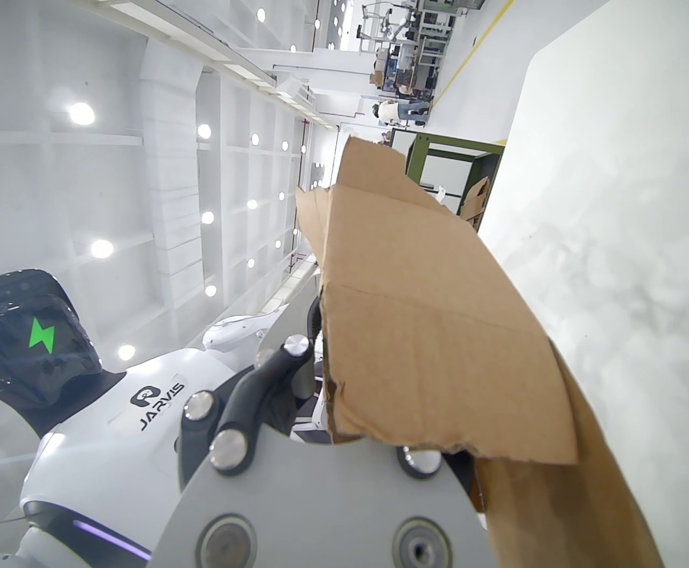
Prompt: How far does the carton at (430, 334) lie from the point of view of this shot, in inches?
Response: 3.0

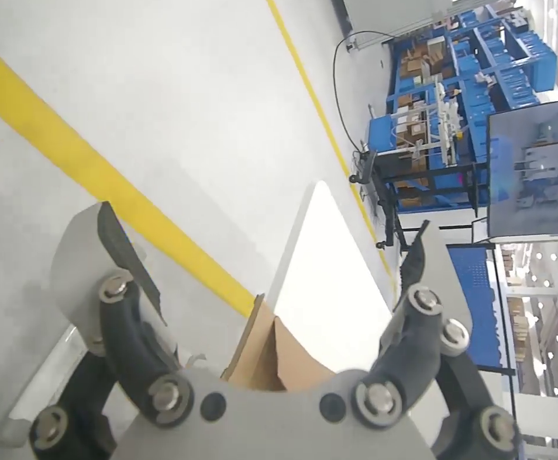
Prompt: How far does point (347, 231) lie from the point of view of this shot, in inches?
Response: 20.0

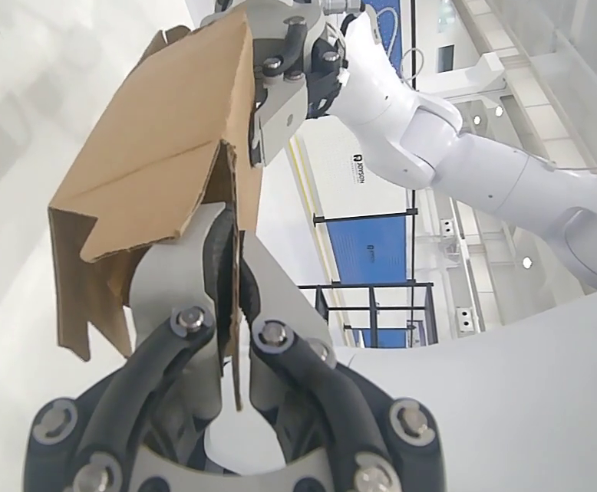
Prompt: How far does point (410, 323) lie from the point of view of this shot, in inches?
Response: 149.7

